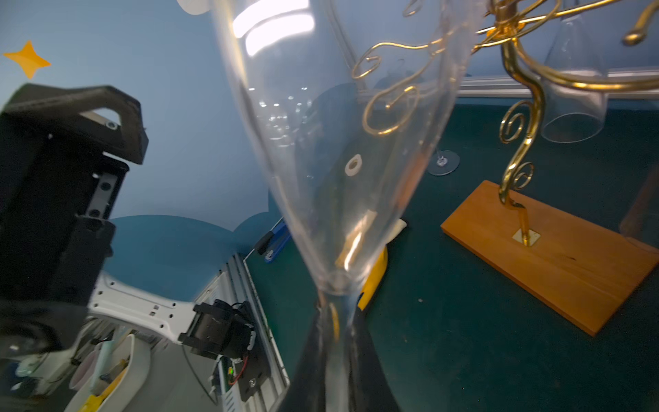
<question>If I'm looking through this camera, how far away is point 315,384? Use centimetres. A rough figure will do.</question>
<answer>about 6 cm</answer>
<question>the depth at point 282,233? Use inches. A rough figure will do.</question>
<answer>about 27 in</answer>
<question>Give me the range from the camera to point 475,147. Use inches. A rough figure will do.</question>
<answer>about 20 in</answer>
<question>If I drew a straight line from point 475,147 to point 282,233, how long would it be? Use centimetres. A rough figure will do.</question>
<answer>about 54 cm</answer>
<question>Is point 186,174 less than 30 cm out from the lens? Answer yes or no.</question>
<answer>no</answer>
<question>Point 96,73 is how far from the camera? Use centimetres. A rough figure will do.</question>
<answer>about 51 cm</answer>
